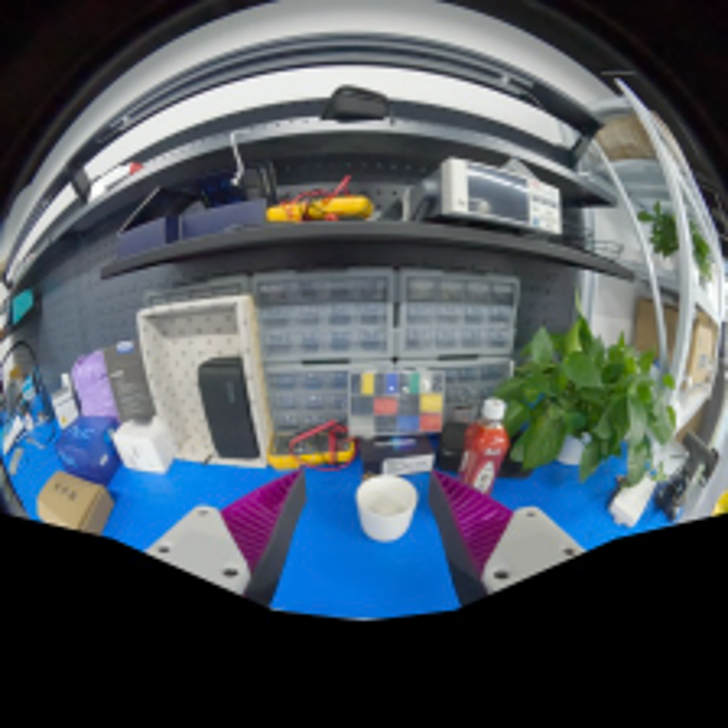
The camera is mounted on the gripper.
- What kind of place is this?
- It looks like a workshop or electronics lab bench.
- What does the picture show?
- A fisheye view of a workbench where a gripper's two jaws are on either side of a small white cup, with storage drawers, tools and a plant behind.
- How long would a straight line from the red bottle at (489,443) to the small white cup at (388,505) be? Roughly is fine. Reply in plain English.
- Straight line: 19 cm.
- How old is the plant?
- I can't tell the plant's age from a photo.
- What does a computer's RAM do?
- It temporarily holds the data and programs the computer is currently using.
